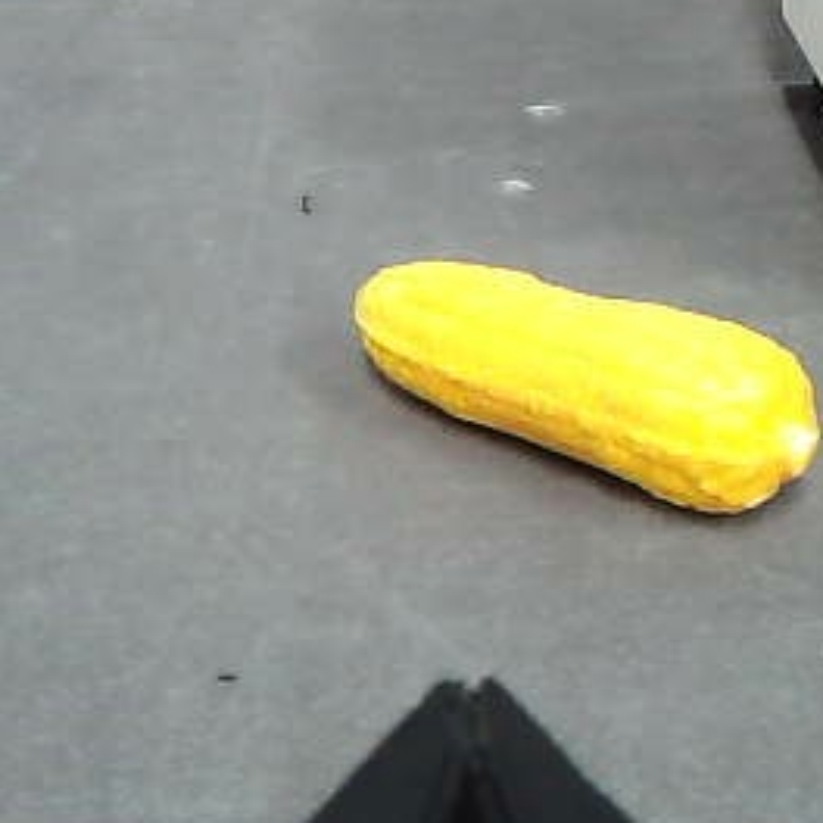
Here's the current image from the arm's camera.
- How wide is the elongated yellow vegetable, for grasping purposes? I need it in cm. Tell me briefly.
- That'd be about 4.1 cm.
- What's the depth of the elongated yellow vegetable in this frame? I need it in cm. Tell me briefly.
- Approximately 34.0 cm.
